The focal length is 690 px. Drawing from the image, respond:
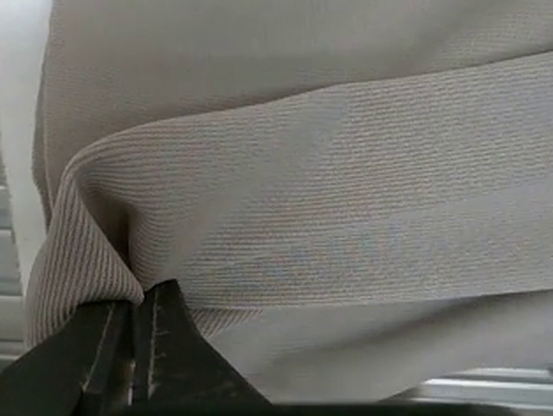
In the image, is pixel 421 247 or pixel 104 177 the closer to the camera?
pixel 104 177

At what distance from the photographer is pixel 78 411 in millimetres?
75

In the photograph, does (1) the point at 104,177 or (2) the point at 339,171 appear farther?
(2) the point at 339,171

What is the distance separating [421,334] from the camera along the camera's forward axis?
0.183 m

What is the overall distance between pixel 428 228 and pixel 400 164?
17 mm

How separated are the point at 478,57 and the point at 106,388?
0.378ft

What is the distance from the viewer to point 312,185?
15.2 centimetres

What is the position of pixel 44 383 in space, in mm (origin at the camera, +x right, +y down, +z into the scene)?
(-29, 22, 84)

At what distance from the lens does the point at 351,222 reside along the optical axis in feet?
0.512

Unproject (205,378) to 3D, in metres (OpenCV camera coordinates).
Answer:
(-0.009, 0.022, 0.089)

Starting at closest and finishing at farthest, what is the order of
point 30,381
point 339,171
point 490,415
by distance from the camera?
point 490,415, point 30,381, point 339,171

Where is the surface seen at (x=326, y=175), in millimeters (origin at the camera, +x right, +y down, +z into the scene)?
(10, -7, 152)

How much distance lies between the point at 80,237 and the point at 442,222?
81mm

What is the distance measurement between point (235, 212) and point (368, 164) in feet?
0.101

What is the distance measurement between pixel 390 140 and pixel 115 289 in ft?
0.223

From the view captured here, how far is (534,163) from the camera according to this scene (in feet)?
0.529

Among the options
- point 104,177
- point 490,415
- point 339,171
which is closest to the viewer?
point 490,415

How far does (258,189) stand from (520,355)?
92 mm

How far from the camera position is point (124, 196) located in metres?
0.134

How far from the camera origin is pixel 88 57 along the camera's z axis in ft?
0.499

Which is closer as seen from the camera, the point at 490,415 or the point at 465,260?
the point at 490,415

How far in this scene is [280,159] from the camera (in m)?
0.148

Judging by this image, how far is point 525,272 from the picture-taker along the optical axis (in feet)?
0.570
